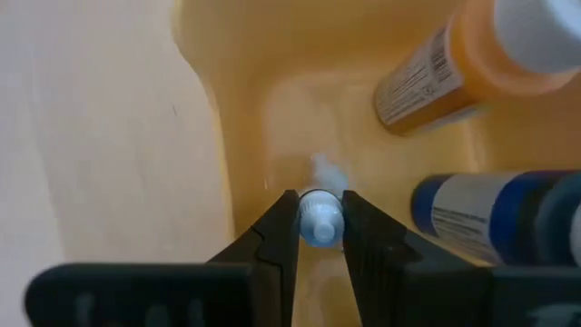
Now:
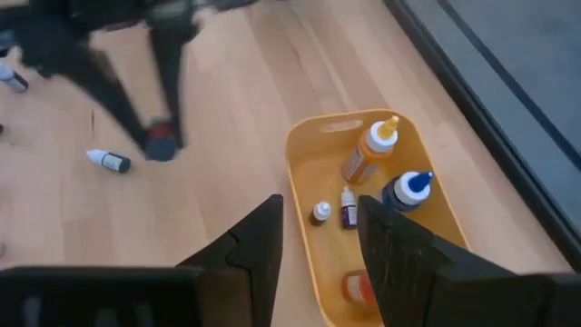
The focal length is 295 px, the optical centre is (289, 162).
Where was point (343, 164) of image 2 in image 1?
[381, 87]
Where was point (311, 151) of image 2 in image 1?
[303, 47]
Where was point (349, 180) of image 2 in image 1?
[389, 126]
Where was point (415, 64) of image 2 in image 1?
out of view
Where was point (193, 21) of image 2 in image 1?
moved
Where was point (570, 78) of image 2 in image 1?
out of view
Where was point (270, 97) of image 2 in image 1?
out of view
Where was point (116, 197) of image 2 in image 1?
out of view
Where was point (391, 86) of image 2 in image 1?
out of view
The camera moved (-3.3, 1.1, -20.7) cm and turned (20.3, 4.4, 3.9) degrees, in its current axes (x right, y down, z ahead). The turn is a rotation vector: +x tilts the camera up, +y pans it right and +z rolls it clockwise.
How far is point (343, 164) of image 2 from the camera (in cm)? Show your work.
In image 1: (381, 87)
Lens distortion: small
Without the rotation = (381, 87) rotated by (-20.3, -4.4, -3.9) degrees = (353, 189)
Disparity in y = 189 − 164 = 25 px
Pixels from centre = 189 − 162 = 27 px
Depth = (focal length × move down − pixels from centre × move ahead) / disparity = (295 × 1.1 − 27 × (-20.7)) / 25 = (324.5 − (-558.9)) / 25 = 883.4 / 25 = 35.3 cm
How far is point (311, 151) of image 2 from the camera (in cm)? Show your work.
In image 1: (303, 47)
Lens distortion: small
Without the rotation = (303, 47) rotated by (-20.3, -4.4, -3.9) degrees = (276, 157)
Disparity in x = 276 − 311 = -35 px
Pixels from centre = 276 − 289 = -13 px
Depth = (focal length × move right − pixels from centre × move ahead) / disparity = (295 × (-3.3) − (-13) × (-20.7)) / (-35) = (-973.5 − 269.1) / (-35) = -1242.6 / (-35) = 35.5 cm
